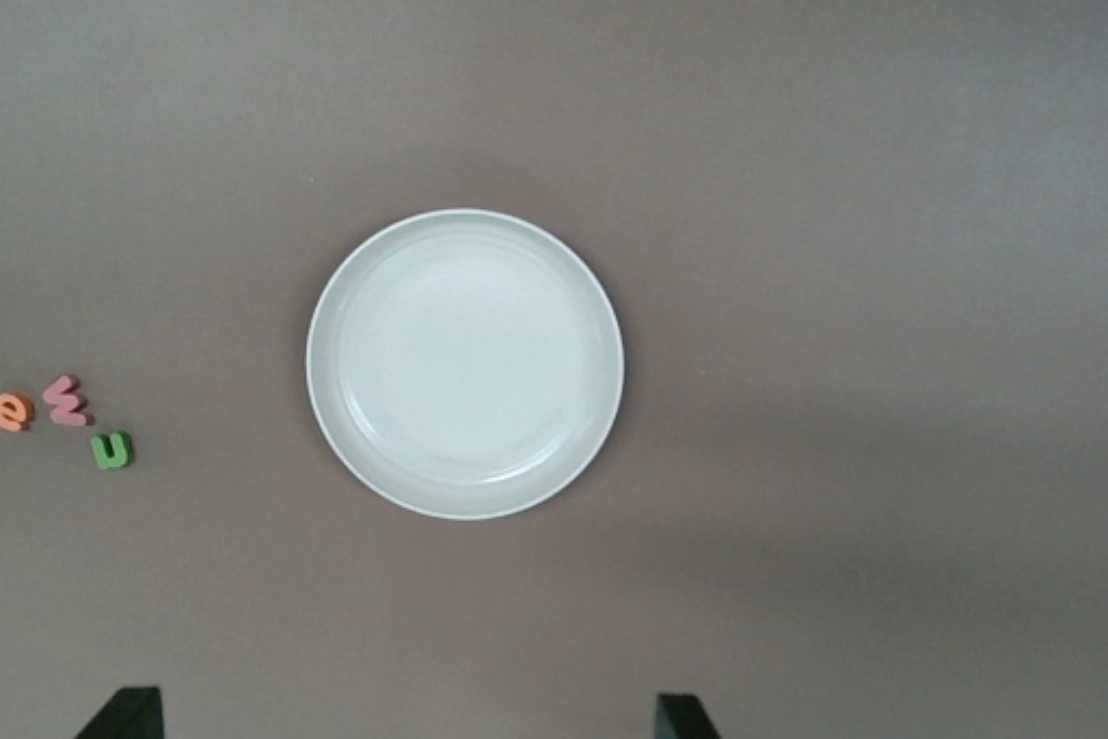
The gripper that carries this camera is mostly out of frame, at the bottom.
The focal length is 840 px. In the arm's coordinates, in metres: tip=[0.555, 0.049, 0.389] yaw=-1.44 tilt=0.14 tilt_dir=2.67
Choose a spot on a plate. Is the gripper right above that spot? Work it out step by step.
Plate: at (463, 338)
Going straight down, the gripper lands at: (496, 362)
Gap right in the image ~ -0.021 m
Gap up in the image ~ 0.016 m
Image right, in the arm's axes = (cos(yaw), sin(yaw)) = (cos(-1.44), sin(-1.44)) = (0.130, -0.991)
Image up, in the arm's axes = (-sin(yaw), cos(yaw)) = (0.991, 0.130)
Move = gap right * image right + gap up * image up = -0.021 * (0.130, -0.991) + 0.016 * (0.991, 0.130) = (0.013, 0.023) m
Target = tip + move = (0.555, 0.049) + (0.013, 0.023) = (0.568, 0.072) m
Length of the move = sqrt(0.013**2 + 0.023**2) = 0.026 m
Lined up (within 0.02 m)? 0.026 >= 0.02, so no
